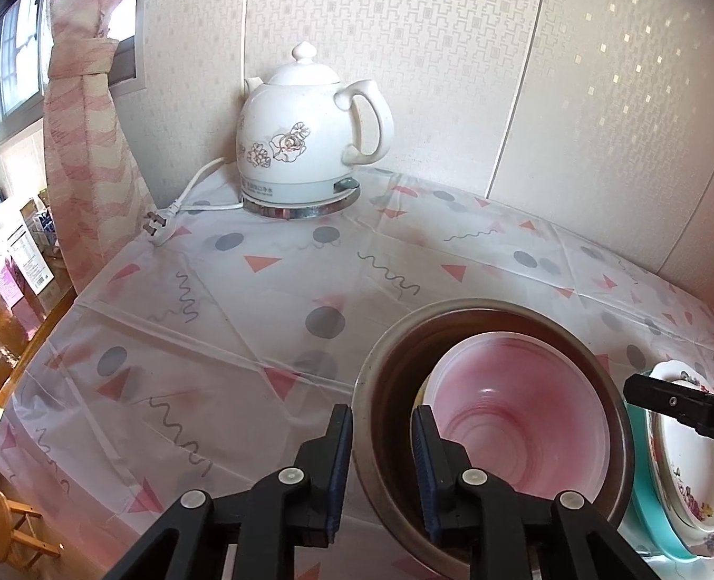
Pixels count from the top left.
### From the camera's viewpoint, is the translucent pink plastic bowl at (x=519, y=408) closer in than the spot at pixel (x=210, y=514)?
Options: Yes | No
No

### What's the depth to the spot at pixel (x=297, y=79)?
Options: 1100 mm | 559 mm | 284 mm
284 mm

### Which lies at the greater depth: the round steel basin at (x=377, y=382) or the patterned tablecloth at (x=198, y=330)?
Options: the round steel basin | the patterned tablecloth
the patterned tablecloth

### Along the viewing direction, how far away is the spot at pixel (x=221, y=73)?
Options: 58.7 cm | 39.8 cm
39.8 cm

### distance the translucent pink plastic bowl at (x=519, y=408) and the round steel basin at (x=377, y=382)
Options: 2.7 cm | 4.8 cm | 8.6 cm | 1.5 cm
8.6 cm

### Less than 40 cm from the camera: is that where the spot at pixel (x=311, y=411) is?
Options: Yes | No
Yes

